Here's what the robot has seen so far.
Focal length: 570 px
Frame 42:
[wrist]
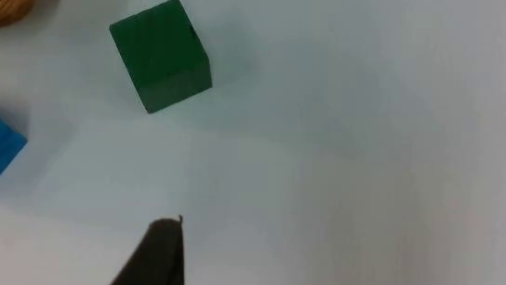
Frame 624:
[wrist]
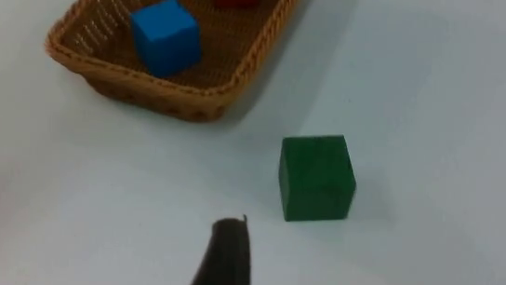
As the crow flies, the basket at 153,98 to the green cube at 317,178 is 16.4 centimetres.
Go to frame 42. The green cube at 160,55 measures 4.8 centimetres across.
